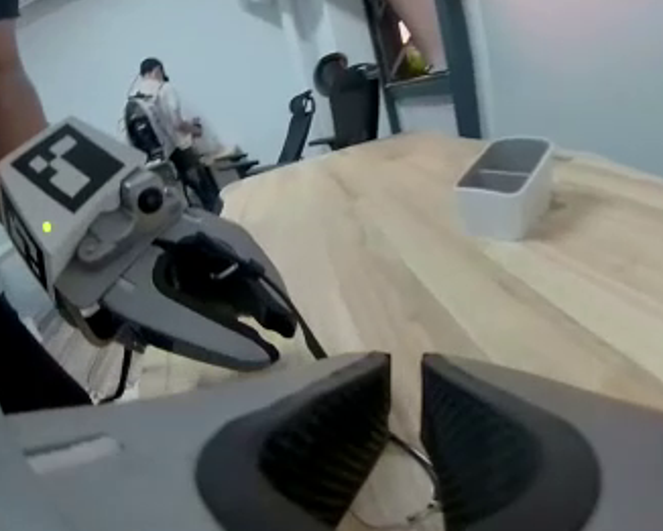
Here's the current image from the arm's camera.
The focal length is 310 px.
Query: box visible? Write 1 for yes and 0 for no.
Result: 1
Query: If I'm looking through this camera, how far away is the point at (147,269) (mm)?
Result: approx. 181 mm
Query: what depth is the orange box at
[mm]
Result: I can't find the orange box in this picture.
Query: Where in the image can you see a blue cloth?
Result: I don't see a blue cloth.
